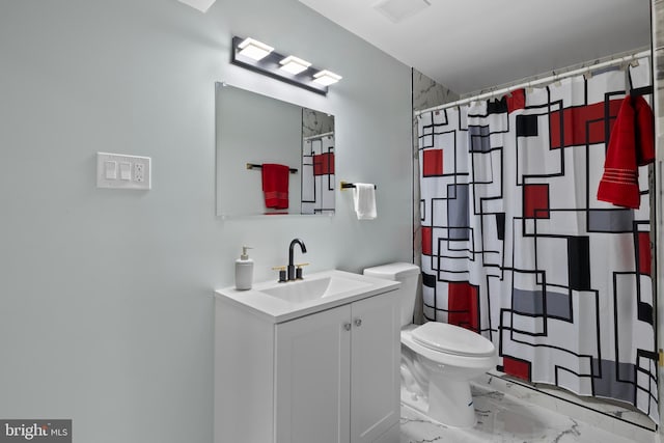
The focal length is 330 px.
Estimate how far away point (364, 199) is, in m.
2.113
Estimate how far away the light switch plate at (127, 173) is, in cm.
122.1
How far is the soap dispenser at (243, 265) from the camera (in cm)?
147.0
